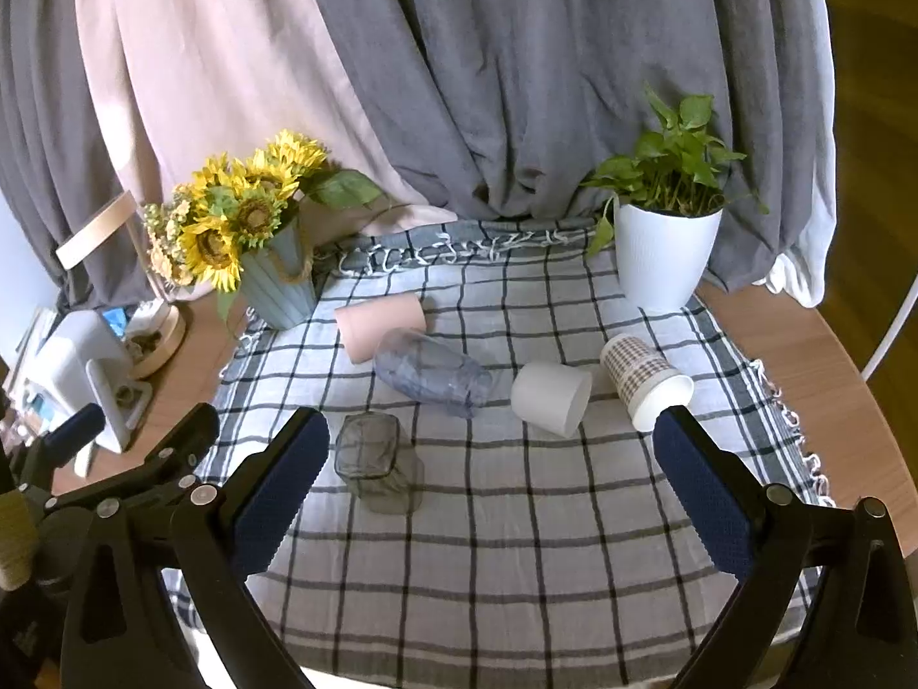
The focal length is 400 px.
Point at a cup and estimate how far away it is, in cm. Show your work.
Location: (550, 393)
Edges: (539, 426), (560, 364)
Span in pixels = √((560 − 539)² + (426 − 364)²) = 65 px
Physical span ≈ 6.4 cm
Depth = focal length × physical span / span in pixels = 400 × 6.4 / 65 = 39.4 cm
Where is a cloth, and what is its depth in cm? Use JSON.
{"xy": [550, 562], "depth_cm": 28.2}
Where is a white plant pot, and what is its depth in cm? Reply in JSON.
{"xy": [662, 250], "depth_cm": 43.0}
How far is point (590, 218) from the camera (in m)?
0.624
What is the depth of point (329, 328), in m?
0.551
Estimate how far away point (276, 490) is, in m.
0.075
